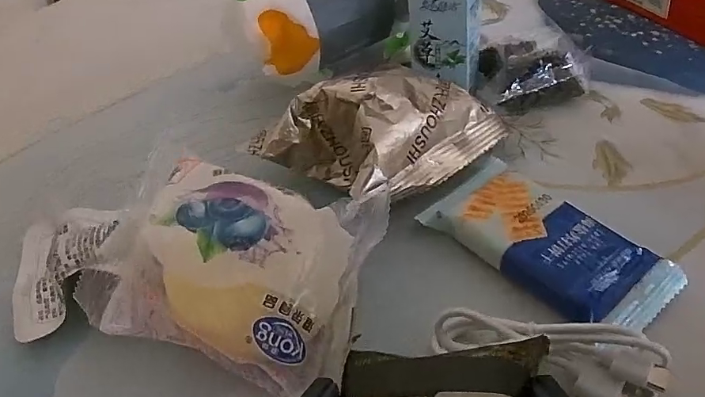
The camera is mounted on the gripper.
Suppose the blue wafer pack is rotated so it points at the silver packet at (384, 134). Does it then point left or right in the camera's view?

Left

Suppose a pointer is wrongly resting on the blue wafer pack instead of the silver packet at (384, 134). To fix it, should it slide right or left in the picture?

Left

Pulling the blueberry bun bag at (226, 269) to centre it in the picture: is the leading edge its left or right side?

Right

